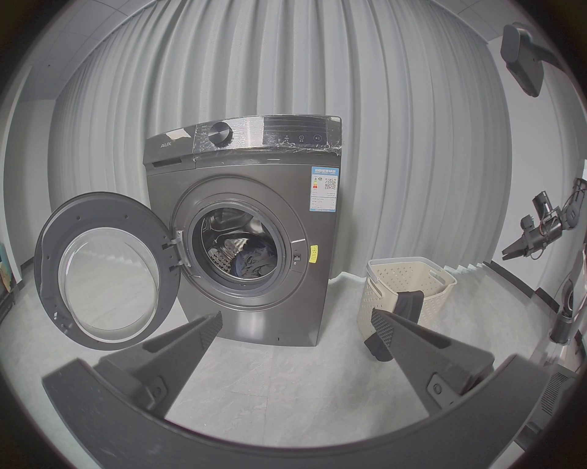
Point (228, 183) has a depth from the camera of 15 inches.
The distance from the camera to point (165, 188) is 15 inches.
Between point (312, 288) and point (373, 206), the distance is 28 inches.
